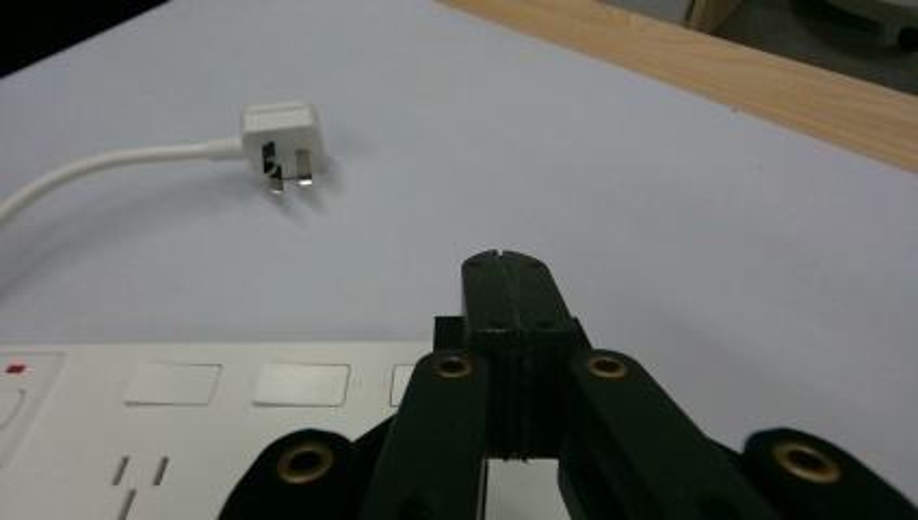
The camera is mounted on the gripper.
If the two were slid sideways, each keeping its distance from the camera, until they overlapped in the picture, which of the power strip or the plug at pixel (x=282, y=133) would be on top? Answer in JSON.
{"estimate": "the power strip"}

Measuring each object's horizontal distance from the right edge of the image, which is closer, the power strip or the plug? Answer in JSON.
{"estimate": "the plug"}

Seen from the camera, does reaching the power strip from its left put the hand between the plug and the power strip? Answer in JSON.
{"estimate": "no"}

If the two objects were actually the same size, which would look smaller in the image, the power strip or the plug? Answer in JSON.
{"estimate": "the plug"}

